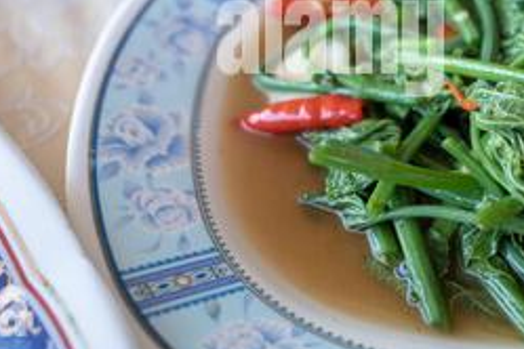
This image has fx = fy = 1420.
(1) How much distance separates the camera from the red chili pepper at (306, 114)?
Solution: 418 millimeters
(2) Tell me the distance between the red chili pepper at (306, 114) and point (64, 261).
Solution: 101 millimeters
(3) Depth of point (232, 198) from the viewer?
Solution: 395 millimeters
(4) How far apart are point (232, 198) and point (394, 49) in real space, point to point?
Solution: 70 millimeters
